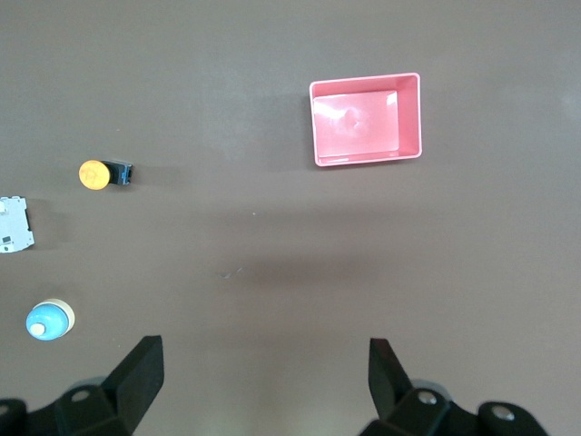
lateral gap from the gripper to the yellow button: left 248 millimetres
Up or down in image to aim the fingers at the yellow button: up
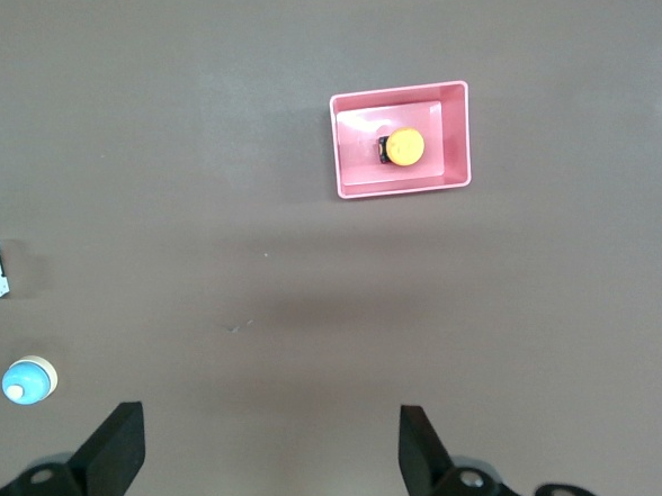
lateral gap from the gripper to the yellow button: right 118 millimetres
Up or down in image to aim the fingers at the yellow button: up
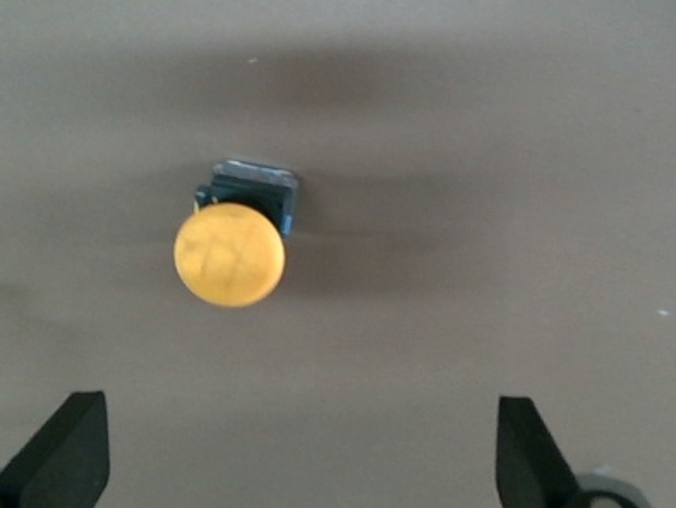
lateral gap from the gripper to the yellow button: left 32 millimetres
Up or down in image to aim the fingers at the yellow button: up
